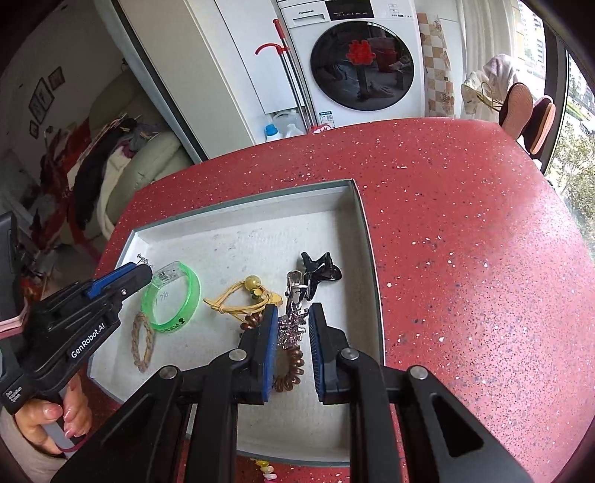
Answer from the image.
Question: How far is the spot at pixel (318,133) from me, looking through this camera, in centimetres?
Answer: about 31.6 cm

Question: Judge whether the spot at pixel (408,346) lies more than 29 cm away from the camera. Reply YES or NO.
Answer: NO

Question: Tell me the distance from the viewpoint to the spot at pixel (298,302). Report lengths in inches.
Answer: about 5.2 in

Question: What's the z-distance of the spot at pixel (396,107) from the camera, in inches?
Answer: about 35.1 in

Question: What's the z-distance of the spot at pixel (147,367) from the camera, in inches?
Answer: about 6.8 in

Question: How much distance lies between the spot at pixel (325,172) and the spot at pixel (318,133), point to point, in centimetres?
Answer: about 10.9 cm

